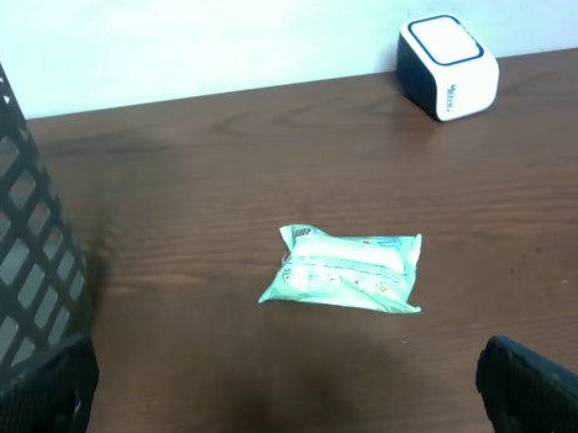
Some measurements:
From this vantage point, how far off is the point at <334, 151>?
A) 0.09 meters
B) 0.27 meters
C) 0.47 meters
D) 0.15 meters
C
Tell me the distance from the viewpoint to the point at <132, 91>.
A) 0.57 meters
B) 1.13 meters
A
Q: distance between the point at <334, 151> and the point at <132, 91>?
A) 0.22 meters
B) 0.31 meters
B
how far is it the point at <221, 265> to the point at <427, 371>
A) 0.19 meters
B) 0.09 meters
A
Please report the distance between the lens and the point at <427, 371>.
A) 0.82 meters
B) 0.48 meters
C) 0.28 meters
C
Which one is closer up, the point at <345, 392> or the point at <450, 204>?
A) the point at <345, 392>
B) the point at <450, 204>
A
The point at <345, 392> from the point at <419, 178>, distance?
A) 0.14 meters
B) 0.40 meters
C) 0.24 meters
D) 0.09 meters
C
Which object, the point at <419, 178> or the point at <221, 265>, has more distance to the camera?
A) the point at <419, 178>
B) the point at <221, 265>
A
